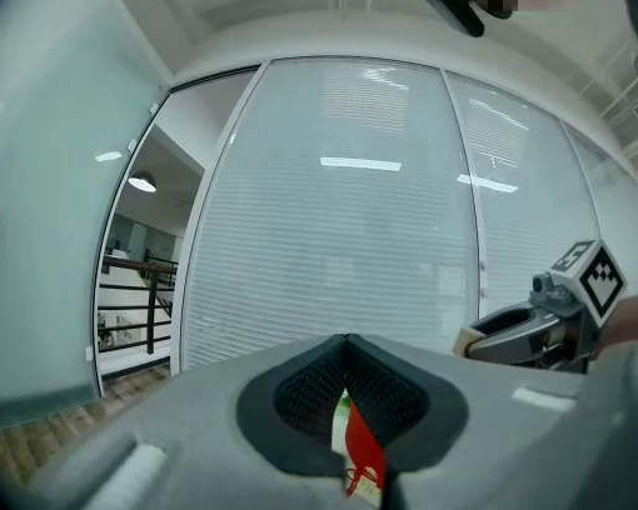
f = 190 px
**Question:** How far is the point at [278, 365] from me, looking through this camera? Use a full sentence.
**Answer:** The camera sees the point at [278, 365] at a depth of 0.067 m.

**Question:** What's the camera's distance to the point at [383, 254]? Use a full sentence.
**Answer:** The point at [383, 254] lies at roughly 0.579 m from the camera.

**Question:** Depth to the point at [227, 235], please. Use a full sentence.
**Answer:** The point at [227, 235] has a depth from the camera of 0.675 m.

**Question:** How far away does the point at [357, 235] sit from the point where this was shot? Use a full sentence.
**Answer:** The image puts the point at [357, 235] at a depth of 0.602 m.

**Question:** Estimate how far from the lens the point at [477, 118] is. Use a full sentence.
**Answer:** The distance between the lens and the point at [477, 118] is 0.587 m.

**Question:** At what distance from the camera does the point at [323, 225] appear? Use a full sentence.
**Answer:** Relative to the camera, the point at [323, 225] sits at a depth of 0.624 m.

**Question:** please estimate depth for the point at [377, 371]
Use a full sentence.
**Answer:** The point at [377, 371] sits 0.069 m from the camera.

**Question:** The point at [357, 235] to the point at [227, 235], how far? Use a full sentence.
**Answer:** The segment joining the point at [357, 235] and the point at [227, 235] has a length of 0.472 m.

